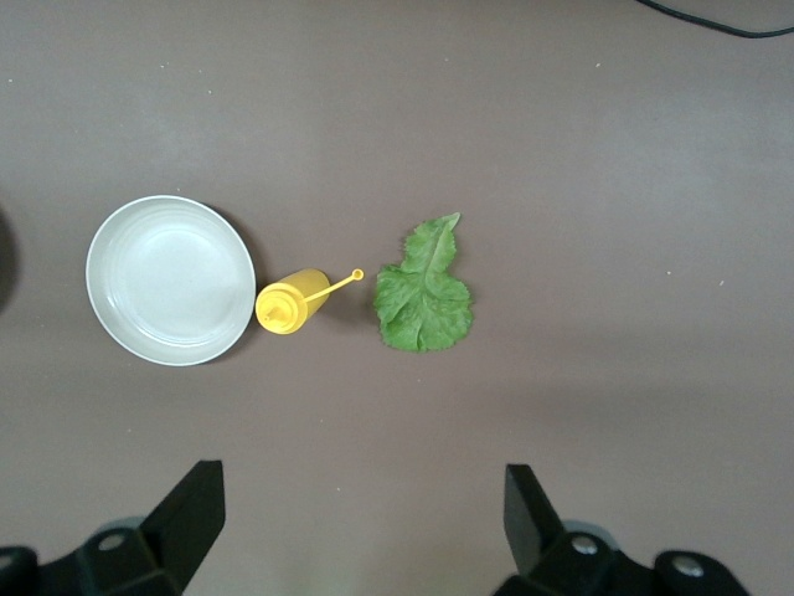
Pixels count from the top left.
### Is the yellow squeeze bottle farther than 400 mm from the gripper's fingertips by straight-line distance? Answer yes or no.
No.

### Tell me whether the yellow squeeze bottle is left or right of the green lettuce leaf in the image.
Left.

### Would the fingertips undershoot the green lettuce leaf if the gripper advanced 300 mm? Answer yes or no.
Yes.

